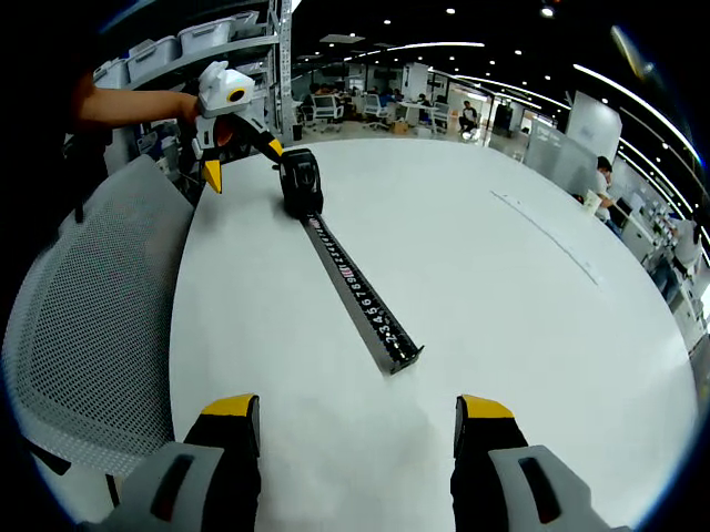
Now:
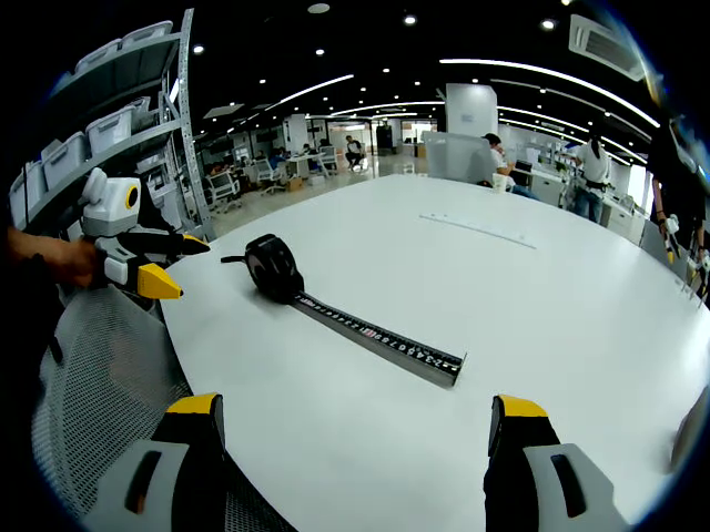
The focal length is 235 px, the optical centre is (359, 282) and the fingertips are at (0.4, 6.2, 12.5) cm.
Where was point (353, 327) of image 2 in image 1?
[336, 261]
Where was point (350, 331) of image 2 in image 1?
[331, 263]
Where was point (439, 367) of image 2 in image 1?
[388, 345]
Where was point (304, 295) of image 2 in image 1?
[317, 216]
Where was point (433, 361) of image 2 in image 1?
[385, 334]
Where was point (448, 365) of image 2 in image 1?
[399, 348]
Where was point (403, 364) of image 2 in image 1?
[358, 321]
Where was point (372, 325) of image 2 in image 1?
[355, 266]
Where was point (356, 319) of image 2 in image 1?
[345, 255]
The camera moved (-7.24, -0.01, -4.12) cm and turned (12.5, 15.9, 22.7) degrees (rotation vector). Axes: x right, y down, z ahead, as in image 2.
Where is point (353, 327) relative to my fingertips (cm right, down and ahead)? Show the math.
In image 1: (336, 261)
Lens distortion: small
Corrected for the turn = (336, 261) rotated by (-12.5, -15.9, -22.7) degrees = (271, 337)
Disparity in x = 271 - 353 = -82 px
Pixels from centre = 271 - 359 = -88 px
Depth = (focal length · move right - pixels from centre · move ahead) / disparity = (235 · (-7.24) - (-88) · (-4.12)) / (-82) = (-1701.4 - 362.56) / (-82) = -2063.96 / (-82) = 25.2 cm
Right of the camera = (x - centre x) · depth / focal length = (353 - 359) · 25.2 / 235 = -0.6 cm
Down from the camera = (y - centre y) · depth / focal length = (327 - 282) · 25.2 / 235 = 4.8 cm
Offset = (right, down, depth) - fingertips = (-0.6, 4.8, 25.2) - (0.4, 6.2, 12.5) = (-1.0, -1.4, 12.7) cm
Would the fingertips close on that exact spot? no
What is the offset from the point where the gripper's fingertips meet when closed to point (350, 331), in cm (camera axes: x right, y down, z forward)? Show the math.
In image 1: (331, 263)
Lens distortion: small
Corrected for the turn = (331, 263) rotated by (-12.5, -15.9, -22.7) degrees = (266, 341)
Disparity in x = 266 - 350 = -84 px
Pixels from centre = 266 - 359 = -93 px
Depth = (focal length · move right - pixels from centre · move ahead) / disparity = (235 · (-7.24) - (-93) · (-4.12)) / (-84) = (-1701.4 - 383.16) / (-84) = -2084.56 / (-84) = 24.8 cm
Right of the camera ≈ -1.1 cm
Down from the camera ≈ 5.4 cm
Offset = (right, down, depth) - fingertips = (-1.1, 5.4, 24.8) - (0.4, 6.2, 12.5) = (-1.5, -0.8, 12.3) cm
Would the fingertips close on that exact spot? no
